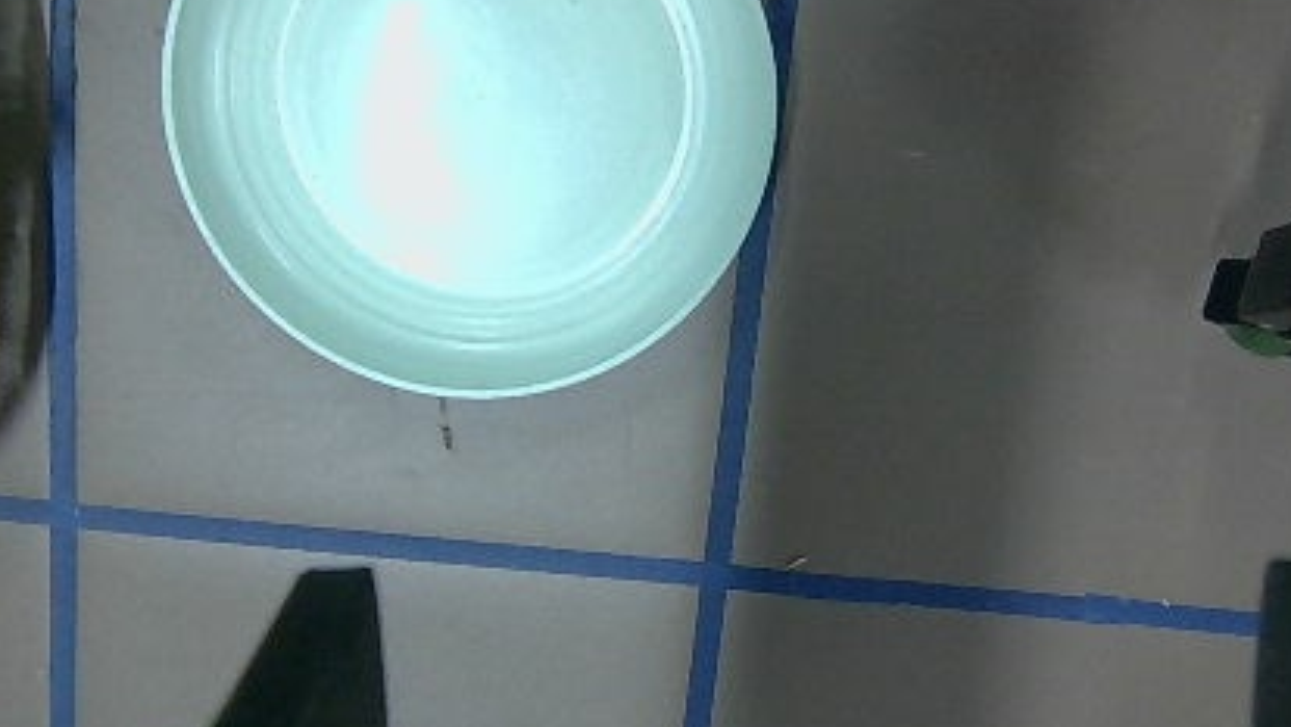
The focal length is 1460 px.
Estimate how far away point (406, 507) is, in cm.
52.2
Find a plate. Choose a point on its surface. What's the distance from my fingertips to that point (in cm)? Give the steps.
Where the fingertips would meet: at (815, 598), depth ≈ 15.9 cm
Plate: at (469, 76), depth ≈ 47.9 cm
Forward = object depth − fingertip depth = 47.9 − 15.9 = 32.0 cm
Right of the fingertips ≈ -9.1 cm
Down from the fingertips ≈ -9.4 cm
Distance = √(forward² + right² + down²) = √(32.0² + (-9.1)² + (-9.4)²) = 34.6 cm
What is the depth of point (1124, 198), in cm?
49.6
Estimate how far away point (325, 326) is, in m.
0.487
